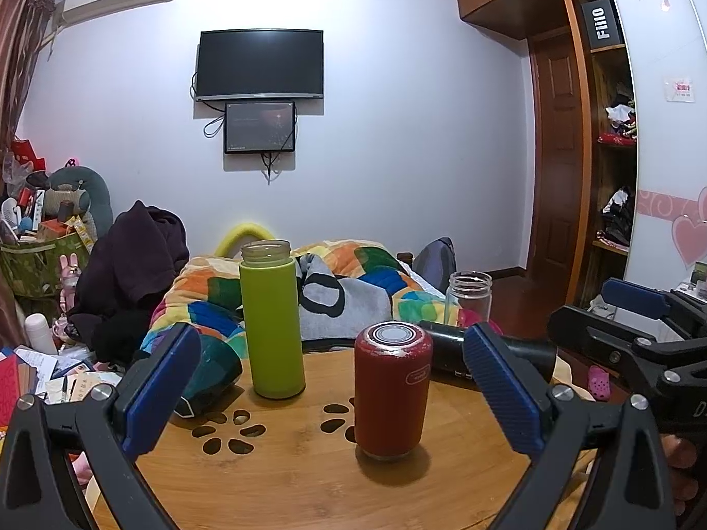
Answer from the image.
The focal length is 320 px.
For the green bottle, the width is 6 centimeters.
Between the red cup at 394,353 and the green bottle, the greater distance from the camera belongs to the green bottle.
